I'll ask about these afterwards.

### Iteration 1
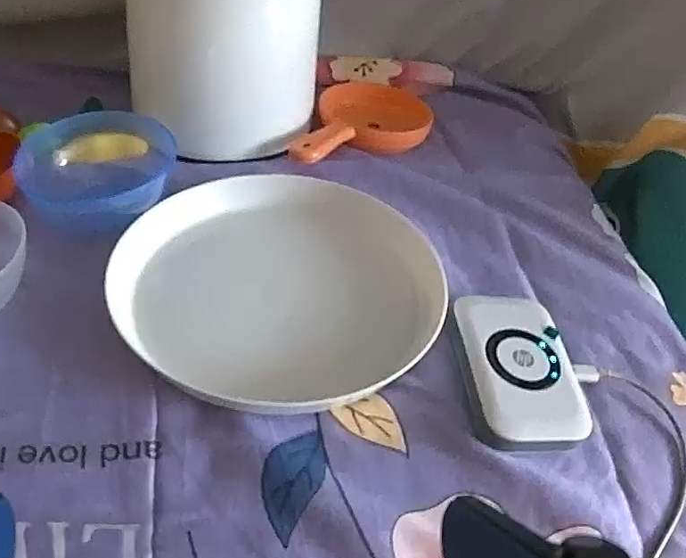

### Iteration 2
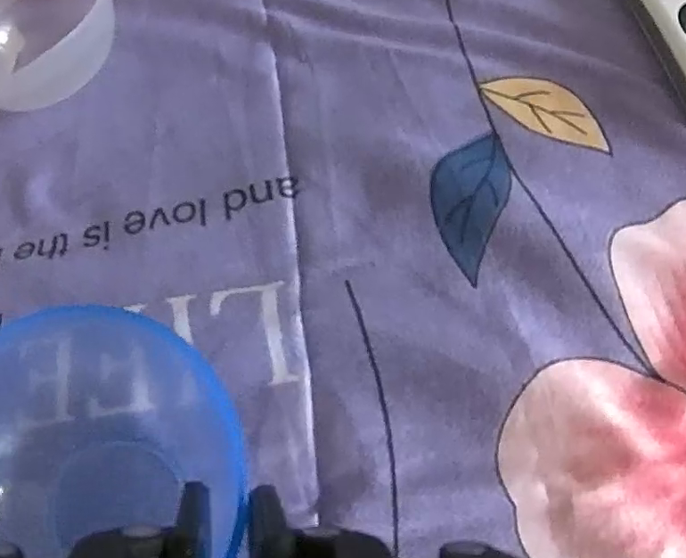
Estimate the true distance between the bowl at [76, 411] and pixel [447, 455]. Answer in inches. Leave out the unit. 4.2
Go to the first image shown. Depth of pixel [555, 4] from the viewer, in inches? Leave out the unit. 22.2
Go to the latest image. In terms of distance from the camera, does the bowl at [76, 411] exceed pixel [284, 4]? nope
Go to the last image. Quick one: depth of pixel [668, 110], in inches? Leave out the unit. 9.1
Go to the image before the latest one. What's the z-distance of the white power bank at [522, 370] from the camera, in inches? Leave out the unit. 13.4
